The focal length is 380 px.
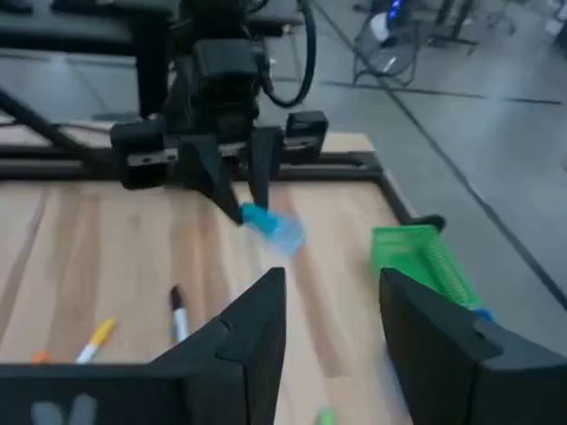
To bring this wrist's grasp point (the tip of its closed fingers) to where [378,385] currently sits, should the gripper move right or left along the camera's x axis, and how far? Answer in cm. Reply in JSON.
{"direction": "right", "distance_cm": 10.3}

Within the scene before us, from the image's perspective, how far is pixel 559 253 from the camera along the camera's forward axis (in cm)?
212.4

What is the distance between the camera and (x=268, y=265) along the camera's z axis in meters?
0.575

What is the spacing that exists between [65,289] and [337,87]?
3.049 metres

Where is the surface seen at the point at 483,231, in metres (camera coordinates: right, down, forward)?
(1.150, 0.112, 2.152)

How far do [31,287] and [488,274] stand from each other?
198.1cm

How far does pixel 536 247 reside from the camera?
2130 mm

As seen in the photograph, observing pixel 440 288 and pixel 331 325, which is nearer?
pixel 331 325

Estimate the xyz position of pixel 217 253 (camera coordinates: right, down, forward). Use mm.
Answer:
(-97, 61, 573)

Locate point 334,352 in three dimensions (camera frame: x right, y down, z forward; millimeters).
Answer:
(66, 180, 489)

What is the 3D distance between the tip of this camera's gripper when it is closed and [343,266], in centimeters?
50.1

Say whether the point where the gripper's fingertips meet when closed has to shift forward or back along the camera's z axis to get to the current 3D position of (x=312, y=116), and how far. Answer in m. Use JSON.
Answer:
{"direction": "forward", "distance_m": 0.240}

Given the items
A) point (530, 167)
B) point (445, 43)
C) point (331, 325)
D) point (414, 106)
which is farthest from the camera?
point (445, 43)

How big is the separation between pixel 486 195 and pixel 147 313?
2.450 meters

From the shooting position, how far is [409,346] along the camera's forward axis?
8.3 centimetres

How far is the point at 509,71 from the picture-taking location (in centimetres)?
435.5

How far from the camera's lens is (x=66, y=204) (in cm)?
59.1

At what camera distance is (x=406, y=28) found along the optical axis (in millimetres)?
3357

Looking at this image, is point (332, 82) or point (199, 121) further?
point (332, 82)

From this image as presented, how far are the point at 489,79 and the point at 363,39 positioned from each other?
1610 mm

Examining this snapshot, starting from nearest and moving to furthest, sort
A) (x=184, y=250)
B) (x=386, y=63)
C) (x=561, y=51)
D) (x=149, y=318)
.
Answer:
(x=149, y=318) → (x=184, y=250) → (x=386, y=63) → (x=561, y=51)

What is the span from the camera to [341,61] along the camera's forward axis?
3.633 meters

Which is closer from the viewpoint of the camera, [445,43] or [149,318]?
[149,318]

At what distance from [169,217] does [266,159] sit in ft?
1.098

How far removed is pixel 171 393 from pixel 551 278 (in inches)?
95.58

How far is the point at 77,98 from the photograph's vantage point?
2341 mm

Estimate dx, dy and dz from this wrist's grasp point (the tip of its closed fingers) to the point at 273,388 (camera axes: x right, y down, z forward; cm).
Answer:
(-1.6, 1.9, -2.7)
